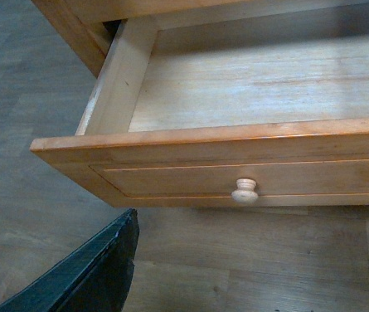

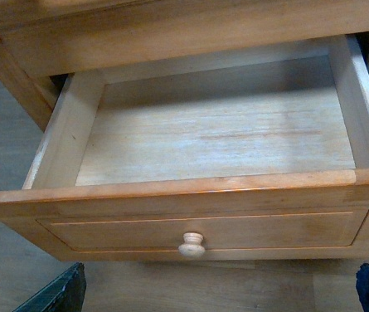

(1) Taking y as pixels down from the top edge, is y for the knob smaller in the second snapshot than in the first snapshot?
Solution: no
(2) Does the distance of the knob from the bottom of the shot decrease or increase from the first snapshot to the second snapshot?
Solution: decrease
